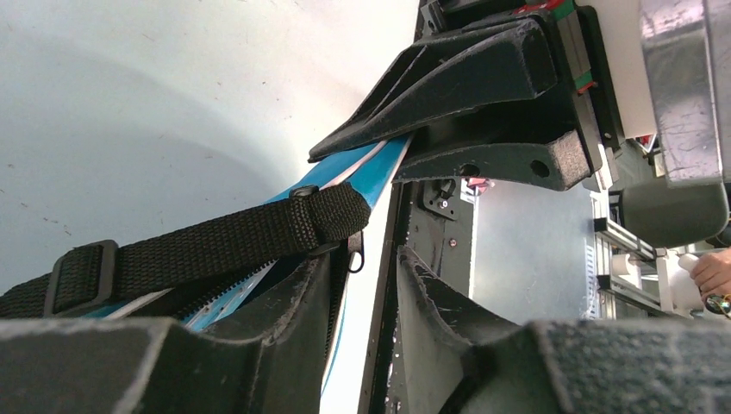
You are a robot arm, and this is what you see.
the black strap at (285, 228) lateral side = left
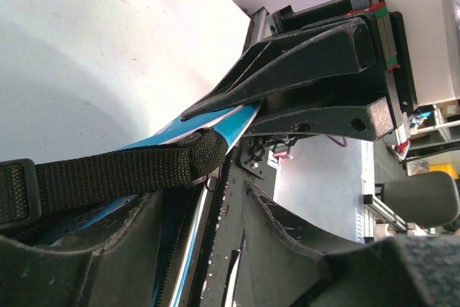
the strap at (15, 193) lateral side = left
